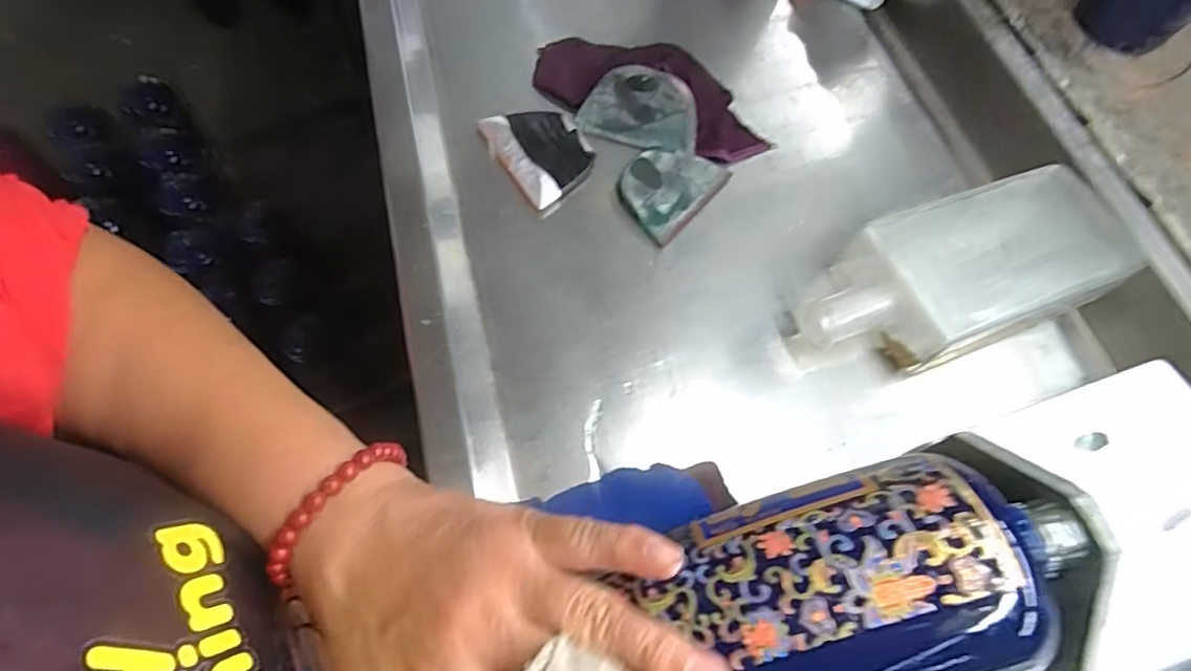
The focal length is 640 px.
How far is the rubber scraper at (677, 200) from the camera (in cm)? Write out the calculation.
Edges: (726, 167), (653, 242)
Physical size ≈ 7.3 cm
Size in the image = sqrt((726 - 653)^2 + (242 - 167)^2) = 105 px
Depth = focal length * physical size / size in the image = 640 * 7.3 / 105 = 44.5 cm
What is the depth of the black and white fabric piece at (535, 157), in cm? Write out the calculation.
Edges: (479, 120), (551, 211)
Physical size ≈ 8.1 cm
Size in the image = sqrt((551 - 479)^2 + (211 - 120)^2) = 116 px
Depth = focal length * physical size / size in the image = 640 * 8.1 / 116 = 44.7 cm
